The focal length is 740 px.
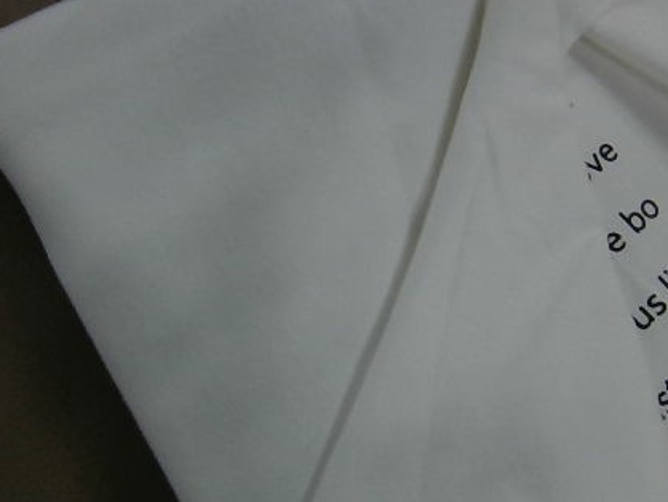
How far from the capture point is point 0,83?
204mm

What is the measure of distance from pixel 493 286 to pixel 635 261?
56 millimetres

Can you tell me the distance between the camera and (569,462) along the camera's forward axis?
200mm

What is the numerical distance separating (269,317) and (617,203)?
0.407 feet

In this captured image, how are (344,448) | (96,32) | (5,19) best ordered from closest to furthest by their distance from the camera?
(344,448), (96,32), (5,19)

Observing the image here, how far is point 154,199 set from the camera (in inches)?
7.72

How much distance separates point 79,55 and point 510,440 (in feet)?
0.519

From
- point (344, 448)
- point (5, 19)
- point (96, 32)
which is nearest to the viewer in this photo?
point (344, 448)

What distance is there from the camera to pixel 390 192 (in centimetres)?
20.8

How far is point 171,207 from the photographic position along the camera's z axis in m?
0.196

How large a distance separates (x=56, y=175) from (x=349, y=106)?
0.081 m

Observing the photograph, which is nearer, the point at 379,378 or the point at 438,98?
the point at 379,378

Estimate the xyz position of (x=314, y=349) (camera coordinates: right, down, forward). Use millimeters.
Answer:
(-5, 26, 193)

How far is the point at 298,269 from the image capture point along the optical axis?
19.6cm

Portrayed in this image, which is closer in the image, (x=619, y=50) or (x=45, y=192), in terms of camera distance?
(x=45, y=192)

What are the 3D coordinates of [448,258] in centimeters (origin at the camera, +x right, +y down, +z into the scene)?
(3.2, 0.2, 20.8)

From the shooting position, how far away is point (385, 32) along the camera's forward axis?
0.714ft

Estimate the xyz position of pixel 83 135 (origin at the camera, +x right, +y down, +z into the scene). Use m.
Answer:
(-0.067, -0.031, 0.200)

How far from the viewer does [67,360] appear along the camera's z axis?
207mm

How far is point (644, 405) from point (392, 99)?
0.117 m

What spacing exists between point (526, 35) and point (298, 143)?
9.3cm

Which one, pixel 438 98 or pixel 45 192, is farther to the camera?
pixel 438 98

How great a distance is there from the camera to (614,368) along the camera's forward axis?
0.715 ft
